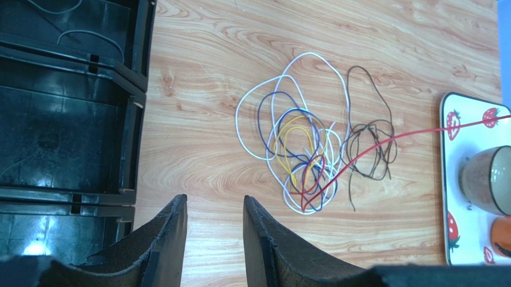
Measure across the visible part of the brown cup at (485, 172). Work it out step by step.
True size ≈ 11.1 cm
Opposite edges: (485, 150), (485, 210)
Size in pixels = 210 - 150 = 60 px
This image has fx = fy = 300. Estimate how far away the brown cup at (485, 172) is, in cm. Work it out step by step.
Depth = focal length * true size / size in pixels = 300 * 11.1 / 60 = 55.5 cm
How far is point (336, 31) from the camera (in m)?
0.495
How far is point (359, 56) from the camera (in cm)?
51.2
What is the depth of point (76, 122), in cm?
32.5
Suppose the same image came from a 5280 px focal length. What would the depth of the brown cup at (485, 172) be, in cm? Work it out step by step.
Depth = focal length * true size / size in pixels = 5280 * 11.1 / 60 = 976.8 cm
